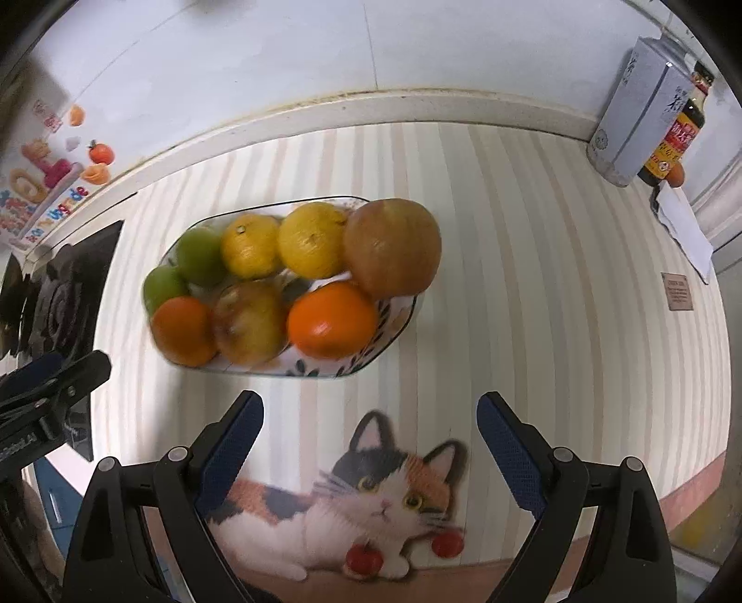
the orange located at <333, 321> width (real) (millimeters): 60
depth of the orange located at <333, 321> (millimeters): 176
the orange located at <333, 321> / the yellow fruit located at <310, 237> distance (millimeters): 64
the yellow fruit located at <310, 237> depth estimate (millimeters): 194
